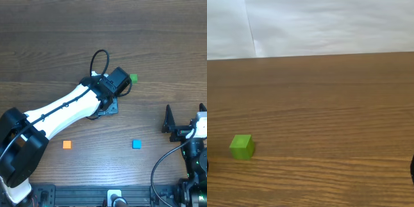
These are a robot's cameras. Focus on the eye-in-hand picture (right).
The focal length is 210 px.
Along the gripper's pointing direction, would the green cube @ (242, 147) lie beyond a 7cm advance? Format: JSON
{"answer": true}
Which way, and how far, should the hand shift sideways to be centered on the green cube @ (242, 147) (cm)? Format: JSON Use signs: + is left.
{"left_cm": 10.8}
